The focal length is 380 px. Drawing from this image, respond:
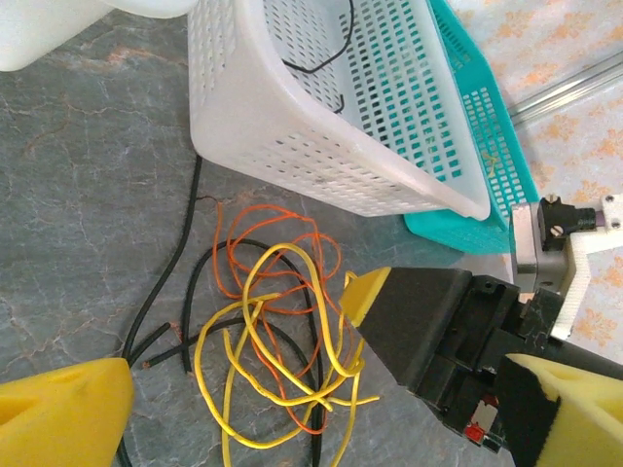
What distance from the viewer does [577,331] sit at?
621mm

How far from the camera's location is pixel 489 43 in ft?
1.971

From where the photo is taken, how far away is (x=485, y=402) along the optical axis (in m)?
0.153

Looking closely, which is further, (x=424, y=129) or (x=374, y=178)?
(x=424, y=129)

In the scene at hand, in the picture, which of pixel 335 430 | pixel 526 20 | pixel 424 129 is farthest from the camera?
pixel 526 20

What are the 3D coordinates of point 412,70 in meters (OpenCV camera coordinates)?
(0.106, -0.166, 0.385)

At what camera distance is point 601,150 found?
2.145 ft

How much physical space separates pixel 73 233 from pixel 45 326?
0.043 m

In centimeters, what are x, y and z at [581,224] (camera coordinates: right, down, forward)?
(13.2, -0.5, 18.2)

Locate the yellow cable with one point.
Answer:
[198,358]

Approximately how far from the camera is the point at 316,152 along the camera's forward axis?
0.207 metres

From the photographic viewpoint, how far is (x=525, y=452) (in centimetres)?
8.2

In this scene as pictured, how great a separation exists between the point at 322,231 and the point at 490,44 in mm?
498

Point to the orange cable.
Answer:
(263, 208)

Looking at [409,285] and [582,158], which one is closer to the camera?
[409,285]

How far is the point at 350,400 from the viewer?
0.273 m

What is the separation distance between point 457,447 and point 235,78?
1.236 ft

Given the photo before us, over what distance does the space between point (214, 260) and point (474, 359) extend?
14.6cm

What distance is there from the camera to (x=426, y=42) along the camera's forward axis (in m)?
0.383
